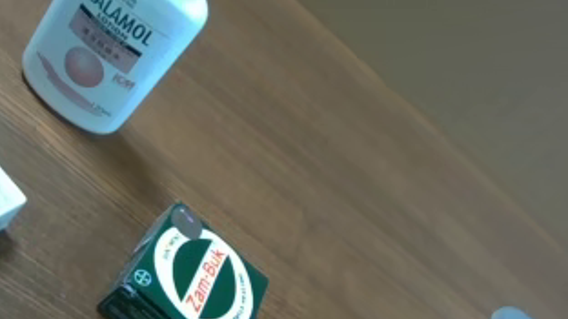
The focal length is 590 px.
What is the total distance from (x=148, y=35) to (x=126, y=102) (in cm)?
4.5

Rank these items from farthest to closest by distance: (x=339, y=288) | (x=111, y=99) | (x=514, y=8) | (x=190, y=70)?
(x=514, y=8)
(x=190, y=70)
(x=339, y=288)
(x=111, y=99)

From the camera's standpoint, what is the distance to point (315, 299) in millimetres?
351

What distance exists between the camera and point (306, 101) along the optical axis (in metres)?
0.496

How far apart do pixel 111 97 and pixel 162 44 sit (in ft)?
0.136

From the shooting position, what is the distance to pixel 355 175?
0.475 m

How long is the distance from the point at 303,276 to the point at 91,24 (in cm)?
18.9

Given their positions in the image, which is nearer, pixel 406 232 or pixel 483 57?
pixel 406 232

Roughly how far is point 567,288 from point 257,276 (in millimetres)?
470

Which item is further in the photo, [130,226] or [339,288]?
[339,288]

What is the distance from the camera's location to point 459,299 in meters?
0.470

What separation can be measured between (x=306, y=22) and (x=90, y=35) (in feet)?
1.165

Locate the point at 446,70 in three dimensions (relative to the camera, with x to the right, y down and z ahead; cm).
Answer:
(16.1, -8.9, 62.3)

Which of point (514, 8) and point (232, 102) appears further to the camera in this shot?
point (514, 8)

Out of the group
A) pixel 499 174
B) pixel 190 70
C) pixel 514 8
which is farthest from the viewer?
pixel 499 174

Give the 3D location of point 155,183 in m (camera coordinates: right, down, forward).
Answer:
(-0.071, 0.013, 0.317)

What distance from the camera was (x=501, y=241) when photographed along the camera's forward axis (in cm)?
59.7

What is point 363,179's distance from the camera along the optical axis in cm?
48.2

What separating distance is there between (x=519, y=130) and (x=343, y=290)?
0.357 meters

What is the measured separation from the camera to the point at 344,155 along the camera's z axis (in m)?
0.484

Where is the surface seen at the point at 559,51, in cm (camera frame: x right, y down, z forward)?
(25.7, -10.1, 59.5)

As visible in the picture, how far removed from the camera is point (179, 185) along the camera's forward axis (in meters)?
0.329

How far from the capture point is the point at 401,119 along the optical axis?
1.998 feet
